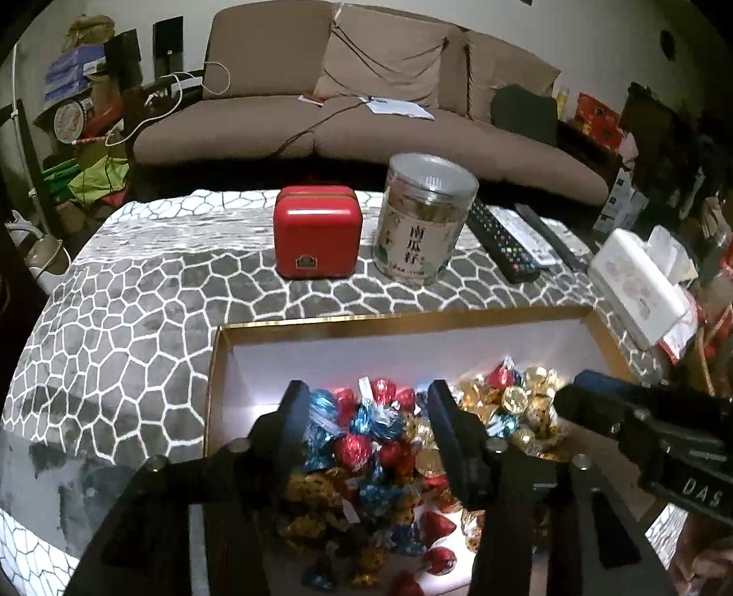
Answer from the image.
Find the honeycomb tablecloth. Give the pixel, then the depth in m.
(x=129, y=327), 0.205 m
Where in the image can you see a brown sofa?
(x=402, y=137)
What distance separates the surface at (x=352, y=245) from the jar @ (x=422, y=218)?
0.064 m
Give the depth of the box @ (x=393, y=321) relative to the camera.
0.141 m
